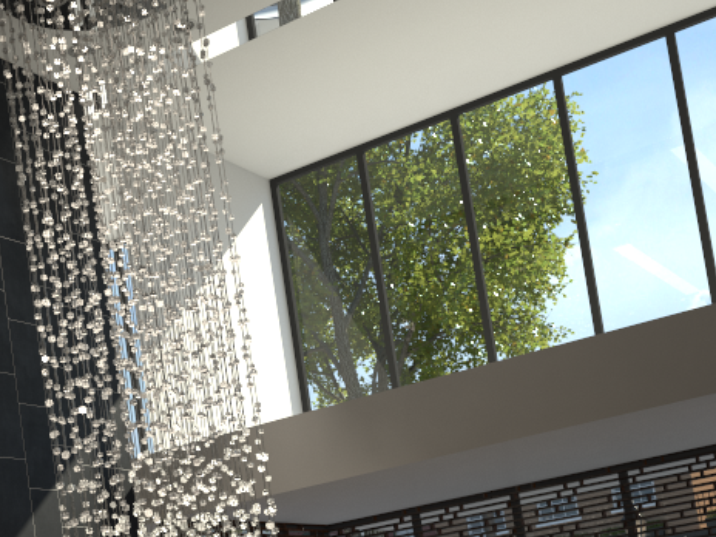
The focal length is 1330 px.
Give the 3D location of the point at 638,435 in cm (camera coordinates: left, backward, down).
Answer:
(-183, -897, 110)

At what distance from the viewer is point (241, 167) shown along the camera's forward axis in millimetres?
11904

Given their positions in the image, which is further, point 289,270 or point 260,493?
point 289,270

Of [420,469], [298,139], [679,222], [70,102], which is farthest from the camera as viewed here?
[298,139]

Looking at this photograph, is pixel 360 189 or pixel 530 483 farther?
pixel 360 189

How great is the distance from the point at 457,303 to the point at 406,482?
7.23 feet

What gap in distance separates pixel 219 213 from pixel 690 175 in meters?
3.65

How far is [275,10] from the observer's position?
9.45 meters

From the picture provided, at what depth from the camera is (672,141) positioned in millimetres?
10675

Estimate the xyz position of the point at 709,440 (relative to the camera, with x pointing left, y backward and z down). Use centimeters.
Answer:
(-247, -973, 123)

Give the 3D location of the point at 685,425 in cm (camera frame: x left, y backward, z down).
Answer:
(-209, -883, 102)

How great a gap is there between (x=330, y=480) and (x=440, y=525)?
235cm

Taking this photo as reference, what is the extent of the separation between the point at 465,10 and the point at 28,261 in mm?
3503

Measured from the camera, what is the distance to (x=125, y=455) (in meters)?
9.23

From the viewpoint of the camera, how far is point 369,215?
1174cm

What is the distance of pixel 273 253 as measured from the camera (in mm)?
12000

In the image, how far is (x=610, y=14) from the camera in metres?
10.5

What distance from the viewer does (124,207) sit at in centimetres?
762

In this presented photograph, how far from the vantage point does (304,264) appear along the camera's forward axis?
12.0m

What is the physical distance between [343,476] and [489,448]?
3.25ft

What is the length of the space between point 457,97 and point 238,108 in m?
1.81

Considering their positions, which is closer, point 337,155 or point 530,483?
point 530,483

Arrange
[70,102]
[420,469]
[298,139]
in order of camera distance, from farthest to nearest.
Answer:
[298,139]
[420,469]
[70,102]
